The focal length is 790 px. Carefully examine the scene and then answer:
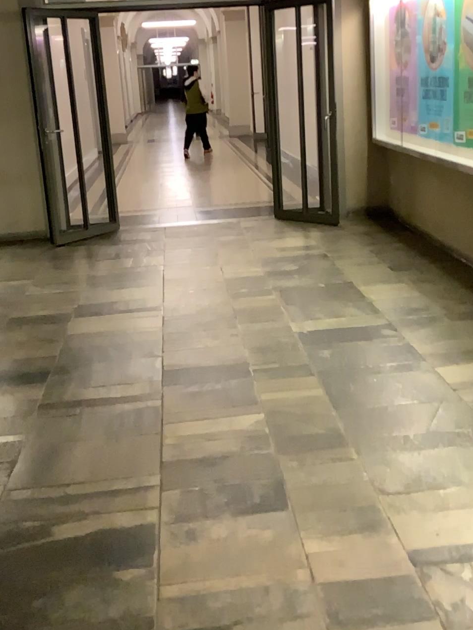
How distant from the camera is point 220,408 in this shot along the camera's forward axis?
358cm

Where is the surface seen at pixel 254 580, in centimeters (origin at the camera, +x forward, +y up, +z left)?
(239, -78, -5)

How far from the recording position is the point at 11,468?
3.14 meters

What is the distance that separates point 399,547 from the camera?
98.2 inches

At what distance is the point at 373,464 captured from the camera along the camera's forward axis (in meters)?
3.00

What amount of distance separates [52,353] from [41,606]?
219 cm

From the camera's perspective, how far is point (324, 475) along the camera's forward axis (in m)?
2.95

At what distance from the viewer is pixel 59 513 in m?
2.82

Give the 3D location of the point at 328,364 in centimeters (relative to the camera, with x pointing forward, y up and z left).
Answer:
(401, -25, -47)

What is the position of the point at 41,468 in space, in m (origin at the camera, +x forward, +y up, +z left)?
(3.13, -0.59, 0.75)

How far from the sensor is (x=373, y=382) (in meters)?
3.74

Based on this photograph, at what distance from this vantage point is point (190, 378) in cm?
393

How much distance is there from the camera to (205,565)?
2.48 metres
